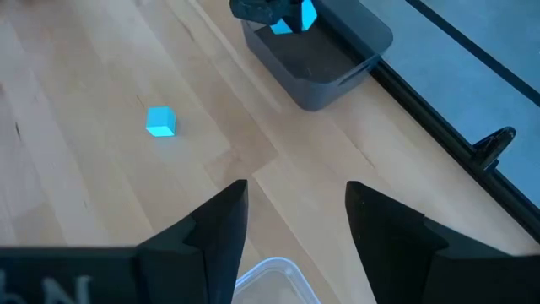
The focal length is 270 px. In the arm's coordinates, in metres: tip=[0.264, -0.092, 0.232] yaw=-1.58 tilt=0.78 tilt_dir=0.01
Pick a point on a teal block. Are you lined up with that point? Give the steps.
Teal block: at (160, 117)
Spot straight below the gripper: (280, 250)
Offset right in the picture ~ -0.160 m
Offset up in the picture ~ 0.164 m
Picture right, in the arm's axes = (cos(yaw), sin(yaw)) = (cos(-1.58), sin(-1.58)) = (-0.009, -1.000)
Picture up, in the arm's axes = (-sin(yaw), cos(yaw)) = (1.000, -0.009)
Move = offset right * picture right + offset up * picture up = -0.160 * (-0.009, -1.000) + 0.164 * (1.000, -0.009) = (0.165, 0.159) m
Goal = tip + move = (0.264, -0.092) + (0.165, 0.159) = (0.429, 0.067) m
Length of the move = sqrt(0.165**2 + 0.159**2) = 0.229 m
Lined up (within 0.02 m)? 0.229 >= 0.02, so no
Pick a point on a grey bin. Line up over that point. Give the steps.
Grey bin: at (319, 60)
Spot straight below the gripper: (280, 250)
Offset right in the picture ~ 0.066 m
Offset up in the picture ~ 0.287 m
Picture right, in the arm's axes = (cos(yaw), sin(yaw)) = (cos(-1.58), sin(-1.58)) = (-0.009, -1.000)
Picture up, in the arm's axes = (-sin(yaw), cos(yaw)) = (1.000, -0.009)
Move = offset right * picture right + offset up * picture up = 0.066 * (-0.009, -1.000) + 0.287 * (1.000, -0.009) = (0.286, -0.069) m
Goal = tip + move = (0.264, -0.092) + (0.286, -0.069) = (0.550, -0.161) m
Length of the move = sqrt(0.286**2 + (-0.069)**2) = 0.294 m
Lined up already (within 0.02 m)? 0.294 >= 0.02, so no
